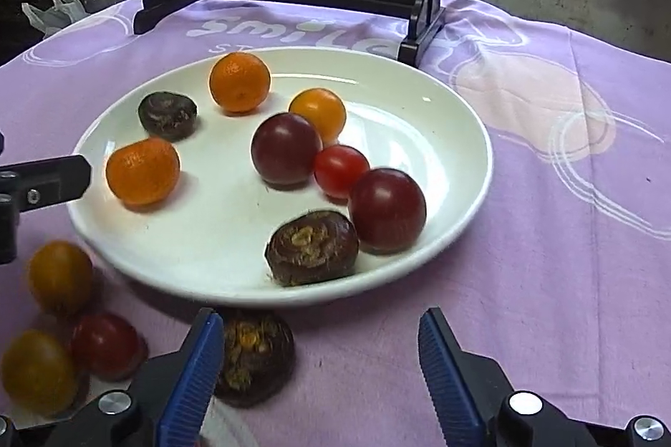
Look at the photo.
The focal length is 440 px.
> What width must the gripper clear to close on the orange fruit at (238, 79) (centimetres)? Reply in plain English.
It measures about 4.4cm.
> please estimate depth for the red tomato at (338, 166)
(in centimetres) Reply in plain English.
It's roughly 23.3cm from the lens.
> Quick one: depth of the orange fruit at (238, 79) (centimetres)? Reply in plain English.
It's 30.0cm away.
